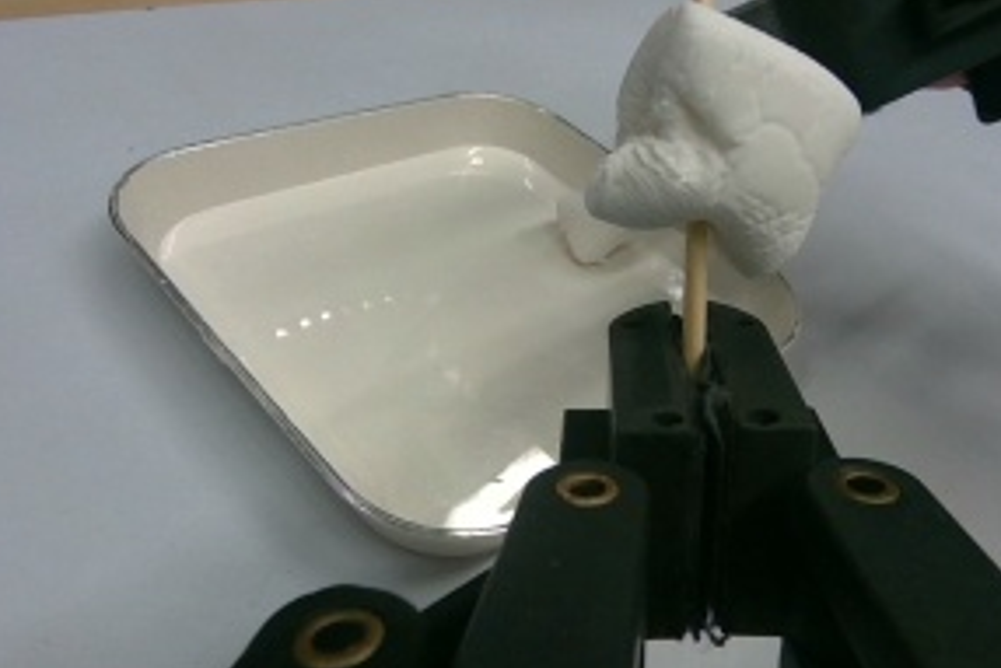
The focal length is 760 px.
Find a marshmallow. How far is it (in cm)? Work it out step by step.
Position in the image: (740, 120)
Opposite edges: (688, 220), (770, 38)
Span in the image = √((770 − 688)² + (220 − 38)²) = 200 px
Real span ≈ 2.4 cm
Depth = focal length × real span ÷ span in the image = 760 × 2.4 ÷ 200 = 9.1 cm
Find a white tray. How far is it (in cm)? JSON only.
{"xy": [348, 243], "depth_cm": 22.7}
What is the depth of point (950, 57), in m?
0.149
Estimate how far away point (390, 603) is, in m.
0.061
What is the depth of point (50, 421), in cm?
16.3
